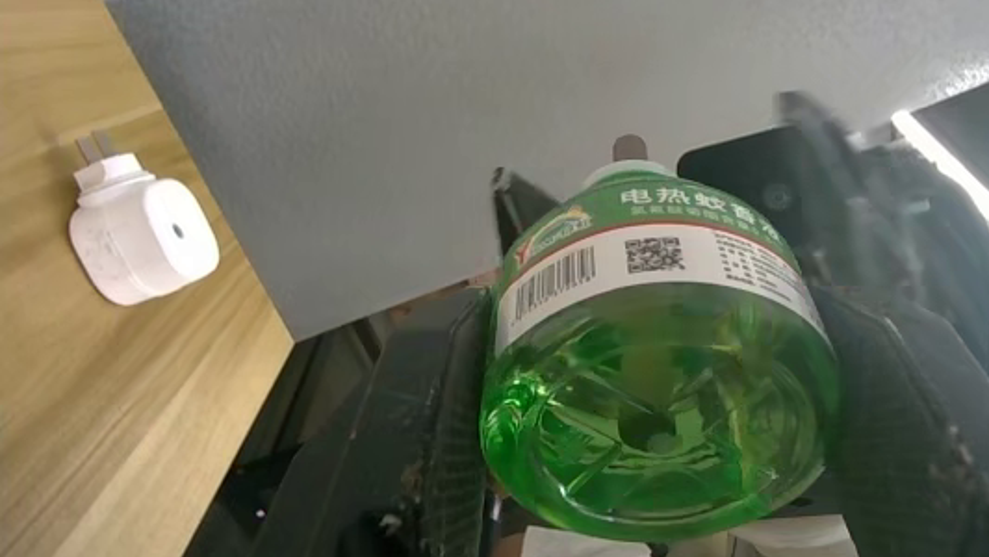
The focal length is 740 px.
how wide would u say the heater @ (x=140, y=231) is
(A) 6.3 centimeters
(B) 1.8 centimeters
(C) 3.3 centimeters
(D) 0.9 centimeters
(A) 6.3 centimeters
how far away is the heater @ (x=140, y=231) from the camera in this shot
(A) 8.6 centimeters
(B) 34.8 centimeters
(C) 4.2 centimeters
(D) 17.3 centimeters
(B) 34.8 centimeters
